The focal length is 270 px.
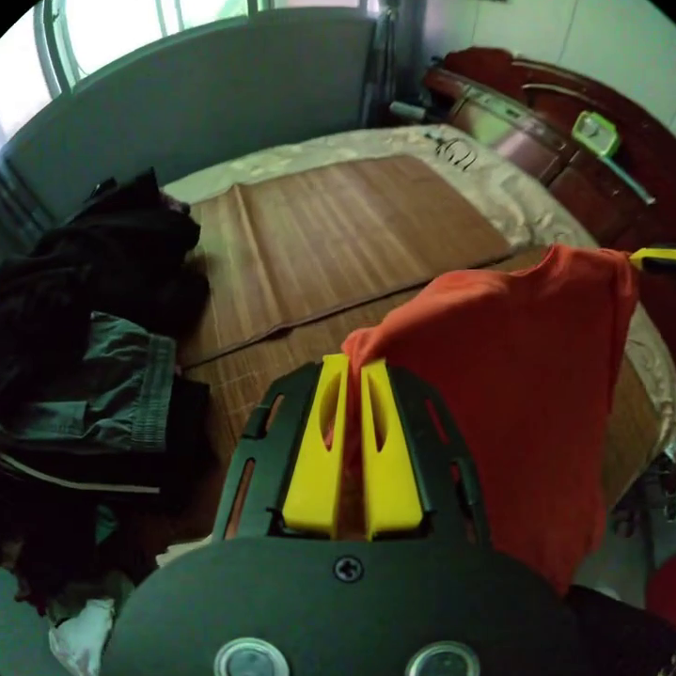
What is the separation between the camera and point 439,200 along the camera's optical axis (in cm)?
108.4

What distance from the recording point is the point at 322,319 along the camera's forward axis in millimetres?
787

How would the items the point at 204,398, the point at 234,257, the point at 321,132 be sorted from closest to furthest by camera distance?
the point at 204,398
the point at 234,257
the point at 321,132

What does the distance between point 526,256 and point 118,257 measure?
1.49 m

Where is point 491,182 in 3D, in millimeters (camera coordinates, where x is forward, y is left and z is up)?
(1171, -821, 868)

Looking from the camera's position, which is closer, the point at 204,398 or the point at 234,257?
the point at 204,398

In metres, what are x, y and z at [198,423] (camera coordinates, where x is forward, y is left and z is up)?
(0.588, 0.351, -0.207)

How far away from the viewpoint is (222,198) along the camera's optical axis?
1.09 metres

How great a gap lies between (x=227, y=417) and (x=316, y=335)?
1.113ft

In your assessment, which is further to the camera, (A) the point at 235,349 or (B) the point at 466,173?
(B) the point at 466,173

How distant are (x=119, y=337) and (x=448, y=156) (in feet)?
5.84

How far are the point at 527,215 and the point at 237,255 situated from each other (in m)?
1.36

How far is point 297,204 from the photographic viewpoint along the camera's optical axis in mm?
1046

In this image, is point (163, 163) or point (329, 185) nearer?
point (329, 185)

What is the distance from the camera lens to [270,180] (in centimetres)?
115.0

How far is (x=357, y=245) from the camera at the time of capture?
928mm

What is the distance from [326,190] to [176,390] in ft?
3.29

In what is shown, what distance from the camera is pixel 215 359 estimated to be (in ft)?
2.38

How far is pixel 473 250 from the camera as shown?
0.94 meters

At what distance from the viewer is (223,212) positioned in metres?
1.04

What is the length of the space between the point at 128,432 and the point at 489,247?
51.47 inches

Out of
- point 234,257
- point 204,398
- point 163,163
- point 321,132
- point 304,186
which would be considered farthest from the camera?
point 321,132

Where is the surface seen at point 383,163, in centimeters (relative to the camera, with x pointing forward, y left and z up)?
(123.7, -23.0, 93.5)
